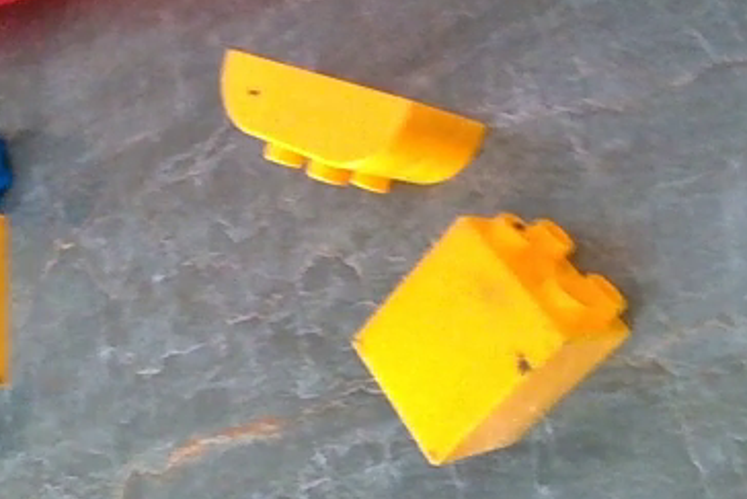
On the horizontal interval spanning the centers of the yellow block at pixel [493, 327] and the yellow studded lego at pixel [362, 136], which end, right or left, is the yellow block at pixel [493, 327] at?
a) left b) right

b)

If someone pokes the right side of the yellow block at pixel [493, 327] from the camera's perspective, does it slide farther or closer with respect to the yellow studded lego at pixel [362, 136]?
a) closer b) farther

a)

